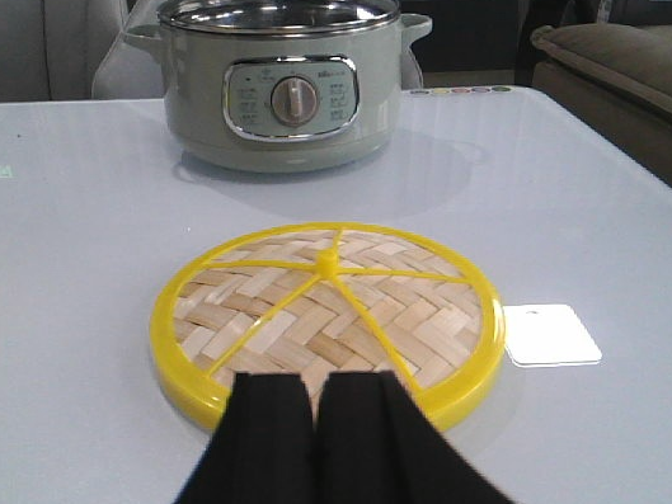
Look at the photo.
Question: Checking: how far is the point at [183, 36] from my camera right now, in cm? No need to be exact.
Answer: About 55 centimetres

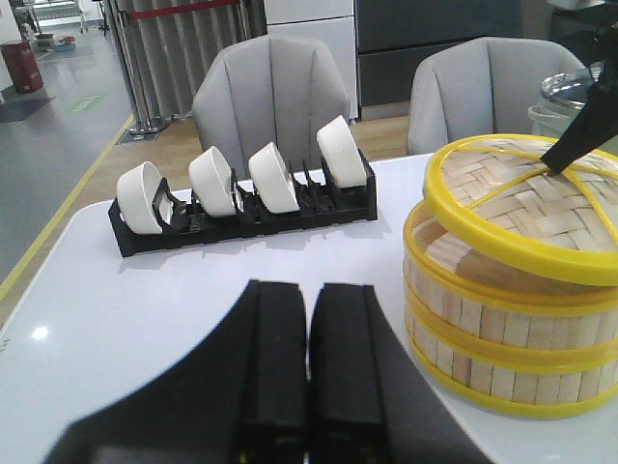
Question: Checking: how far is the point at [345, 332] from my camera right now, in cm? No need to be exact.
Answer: About 9 centimetres

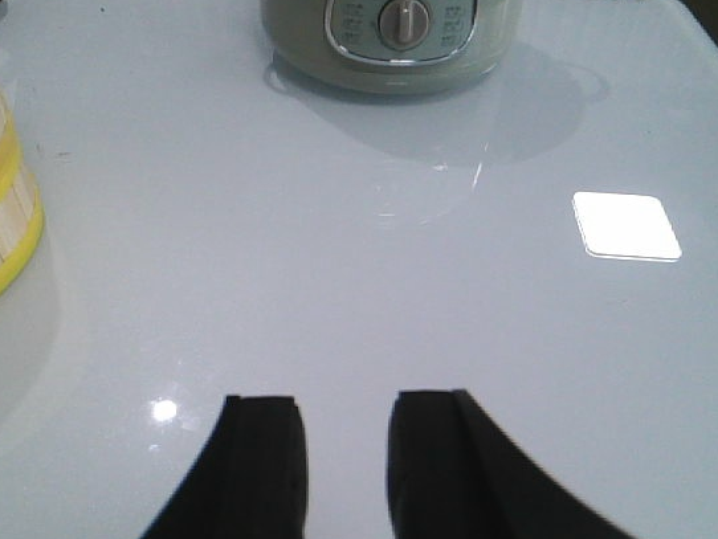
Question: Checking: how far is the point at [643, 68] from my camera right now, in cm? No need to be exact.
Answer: About 67 centimetres

